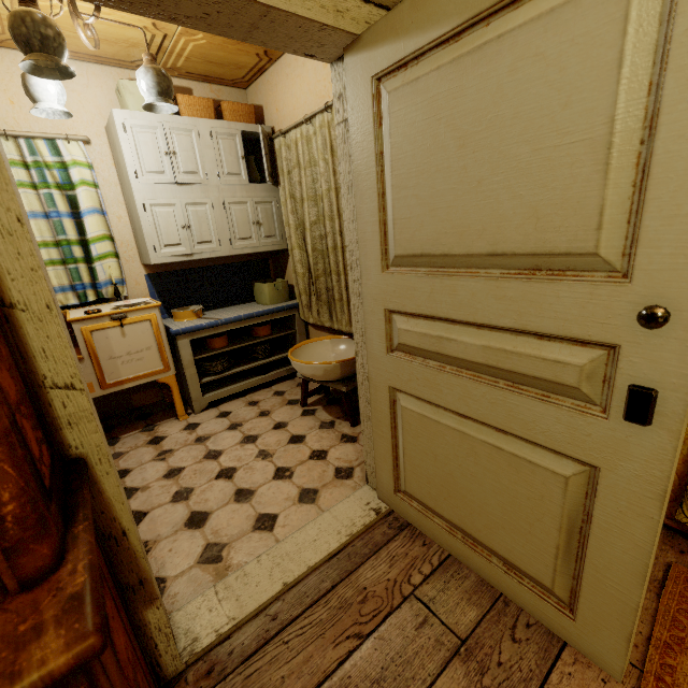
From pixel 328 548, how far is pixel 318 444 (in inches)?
36.2

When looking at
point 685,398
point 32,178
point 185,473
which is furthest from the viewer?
point 32,178

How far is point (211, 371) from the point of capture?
336 cm

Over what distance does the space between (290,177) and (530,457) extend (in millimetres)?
2942

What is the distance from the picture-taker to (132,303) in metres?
2.69

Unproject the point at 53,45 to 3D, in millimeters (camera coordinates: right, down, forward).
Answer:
(-1271, -1304, 1504)

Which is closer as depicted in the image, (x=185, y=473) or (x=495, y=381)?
(x=495, y=381)

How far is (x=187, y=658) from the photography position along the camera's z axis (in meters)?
1.27

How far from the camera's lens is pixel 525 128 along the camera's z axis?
896 mm

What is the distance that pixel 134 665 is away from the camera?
0.88 meters

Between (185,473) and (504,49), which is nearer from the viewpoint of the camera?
(504,49)

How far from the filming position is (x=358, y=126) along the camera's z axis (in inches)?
52.6

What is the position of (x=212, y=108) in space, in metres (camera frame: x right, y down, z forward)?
(-1.15, -2.06, 3.01)

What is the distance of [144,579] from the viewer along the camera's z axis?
1.11 metres

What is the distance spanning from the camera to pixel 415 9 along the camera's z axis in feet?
3.41

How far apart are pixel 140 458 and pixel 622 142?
3090 millimetres

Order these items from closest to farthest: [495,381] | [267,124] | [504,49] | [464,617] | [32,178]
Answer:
[504,49]
[495,381]
[464,617]
[32,178]
[267,124]

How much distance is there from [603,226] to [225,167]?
3076 millimetres

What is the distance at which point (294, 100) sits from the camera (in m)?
2.94

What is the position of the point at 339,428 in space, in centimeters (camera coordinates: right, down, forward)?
(-4, 67, 271)

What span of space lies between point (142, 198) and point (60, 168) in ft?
2.12

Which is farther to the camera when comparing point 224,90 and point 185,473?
point 224,90

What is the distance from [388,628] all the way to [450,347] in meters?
1.11
